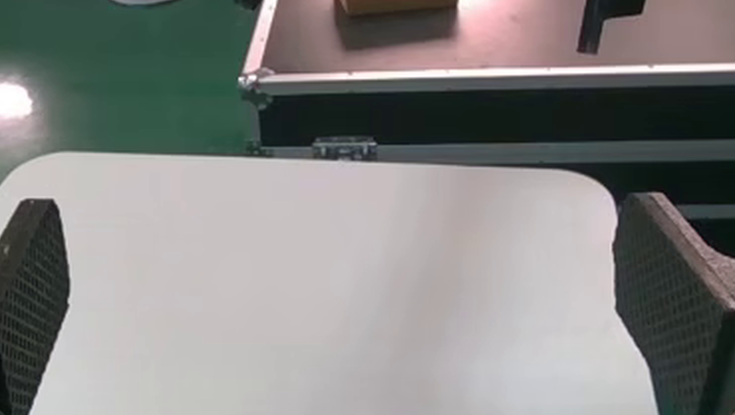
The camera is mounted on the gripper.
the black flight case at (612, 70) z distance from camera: 161.6 centimetres.
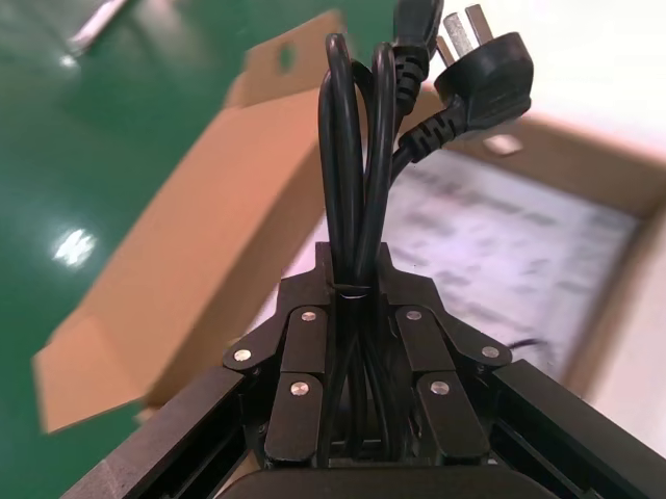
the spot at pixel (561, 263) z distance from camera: 28.6 centimetres.
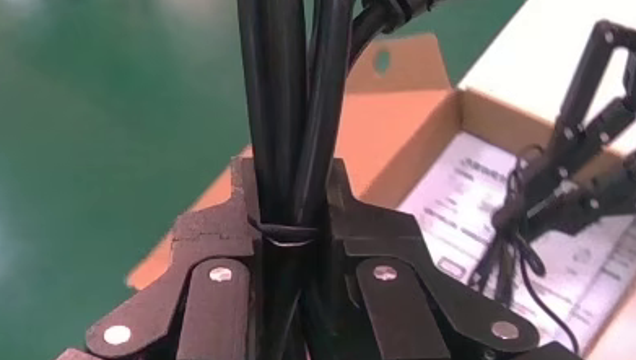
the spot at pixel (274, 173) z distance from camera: 14.4 centimetres.
